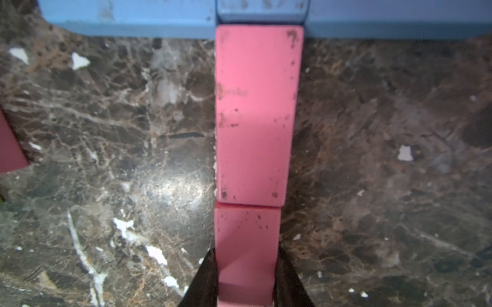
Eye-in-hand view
Q1. sideways move needed to align with the light blue crossbar located at (127, 16) (inches)?
A1. left: 1.5 in

Q2. How much more forward travel do the fingers need to be level with the light blue crossbar located at (127, 16) (inches)?
A2. ~0.3 in

